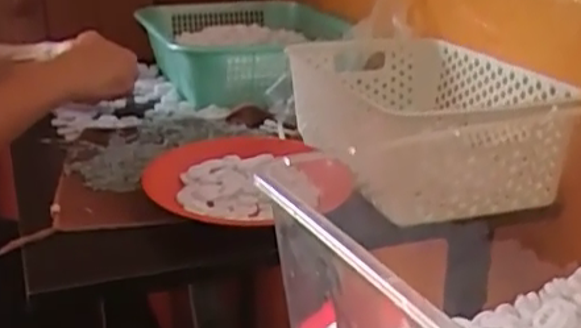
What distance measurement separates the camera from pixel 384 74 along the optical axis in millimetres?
952

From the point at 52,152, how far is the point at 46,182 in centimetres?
8.7

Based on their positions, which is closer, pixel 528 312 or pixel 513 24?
pixel 528 312

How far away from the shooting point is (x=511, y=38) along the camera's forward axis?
891mm

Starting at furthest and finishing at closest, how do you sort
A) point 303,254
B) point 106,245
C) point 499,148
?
point 499,148 → point 106,245 → point 303,254

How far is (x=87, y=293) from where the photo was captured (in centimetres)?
56.5

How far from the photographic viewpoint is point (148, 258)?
594 mm

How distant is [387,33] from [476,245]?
0.417m

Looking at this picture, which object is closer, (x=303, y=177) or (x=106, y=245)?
(x=106, y=245)

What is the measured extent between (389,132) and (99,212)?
27.2 cm

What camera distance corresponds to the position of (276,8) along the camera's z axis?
4.458 ft

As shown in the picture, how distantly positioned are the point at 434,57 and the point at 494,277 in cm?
35.3

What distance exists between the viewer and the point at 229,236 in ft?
2.000

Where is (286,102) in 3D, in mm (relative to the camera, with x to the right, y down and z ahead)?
(-5, -75, 908)

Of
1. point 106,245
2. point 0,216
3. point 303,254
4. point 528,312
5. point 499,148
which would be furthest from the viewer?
point 0,216

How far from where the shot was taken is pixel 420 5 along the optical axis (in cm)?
104.3

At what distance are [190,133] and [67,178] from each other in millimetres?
187

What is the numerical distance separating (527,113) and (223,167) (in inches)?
11.52

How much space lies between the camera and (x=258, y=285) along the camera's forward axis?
0.869 meters

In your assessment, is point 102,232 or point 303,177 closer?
point 102,232

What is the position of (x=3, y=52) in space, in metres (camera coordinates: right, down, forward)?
(-0.371, -0.145, 0.959)

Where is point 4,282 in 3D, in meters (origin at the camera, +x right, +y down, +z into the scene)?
(-0.238, 0.099, 0.617)

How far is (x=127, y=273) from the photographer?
0.581 m
